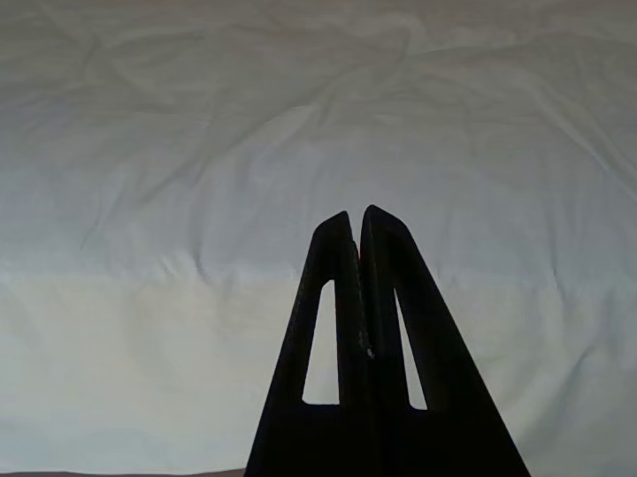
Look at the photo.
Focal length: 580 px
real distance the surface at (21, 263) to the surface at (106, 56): 10 inches
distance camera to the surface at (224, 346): 16 inches
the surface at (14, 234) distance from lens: 16 inches
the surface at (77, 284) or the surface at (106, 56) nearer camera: the surface at (77, 284)
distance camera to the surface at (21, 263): 15 inches
